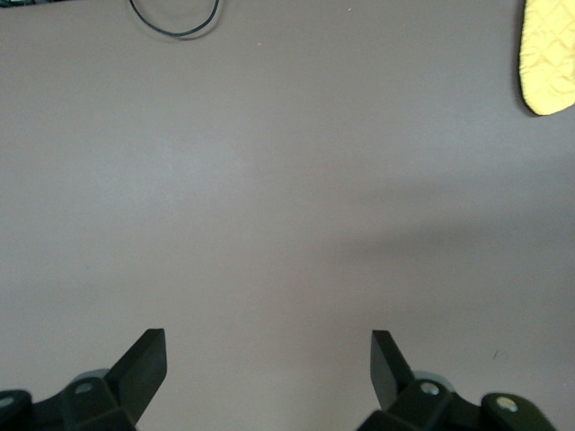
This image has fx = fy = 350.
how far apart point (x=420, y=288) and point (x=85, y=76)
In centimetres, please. I get 67.6 cm.
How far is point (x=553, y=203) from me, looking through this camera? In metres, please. The depth is 0.592 m.
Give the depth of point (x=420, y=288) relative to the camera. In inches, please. 24.1 in from the camera.
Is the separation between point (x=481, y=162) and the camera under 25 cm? nope
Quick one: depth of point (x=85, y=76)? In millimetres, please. I'd estimate 576 mm.
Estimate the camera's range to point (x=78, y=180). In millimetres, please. The depth is 597 mm.
